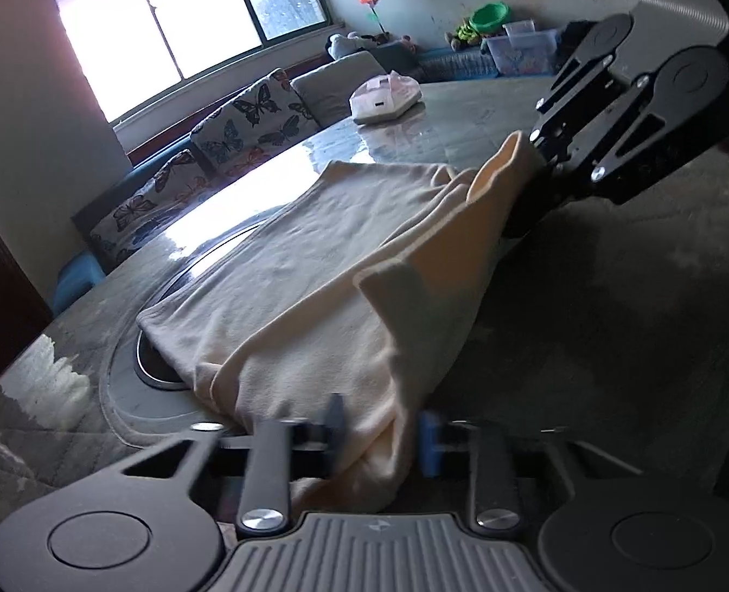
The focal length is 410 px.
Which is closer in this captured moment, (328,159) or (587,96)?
(587,96)

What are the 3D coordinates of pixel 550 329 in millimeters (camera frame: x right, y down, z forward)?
(91, 16, 183)

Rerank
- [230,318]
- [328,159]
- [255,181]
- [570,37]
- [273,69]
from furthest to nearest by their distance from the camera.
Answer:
[273,69] → [570,37] → [255,181] → [328,159] → [230,318]

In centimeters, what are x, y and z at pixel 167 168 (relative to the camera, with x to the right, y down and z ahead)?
(-91.9, -59.3, 165.1)

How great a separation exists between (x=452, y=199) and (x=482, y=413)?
15.5 centimetres

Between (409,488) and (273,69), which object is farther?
(273,69)

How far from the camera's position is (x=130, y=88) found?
211.9 cm

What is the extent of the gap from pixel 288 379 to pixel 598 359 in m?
0.15

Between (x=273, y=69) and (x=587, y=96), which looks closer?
(x=587, y=96)

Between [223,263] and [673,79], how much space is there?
0.39 metres

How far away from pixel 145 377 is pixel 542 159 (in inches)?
12.48

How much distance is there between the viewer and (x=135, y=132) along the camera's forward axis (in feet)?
6.88

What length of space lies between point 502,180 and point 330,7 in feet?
11.58

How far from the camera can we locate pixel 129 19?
6.333 ft

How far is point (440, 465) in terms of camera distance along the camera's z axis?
9.9cm

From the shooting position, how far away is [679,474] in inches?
4.08

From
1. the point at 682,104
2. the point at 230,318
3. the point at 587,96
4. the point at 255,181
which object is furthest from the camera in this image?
the point at 255,181

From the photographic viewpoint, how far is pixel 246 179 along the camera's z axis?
2.086 ft

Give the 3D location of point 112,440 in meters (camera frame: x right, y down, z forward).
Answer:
(-0.182, 0.102, 0.234)

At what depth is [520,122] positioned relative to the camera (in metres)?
0.42

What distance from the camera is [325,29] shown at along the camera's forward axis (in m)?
2.77

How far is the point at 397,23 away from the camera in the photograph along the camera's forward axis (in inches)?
97.09

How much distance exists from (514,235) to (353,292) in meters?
0.10
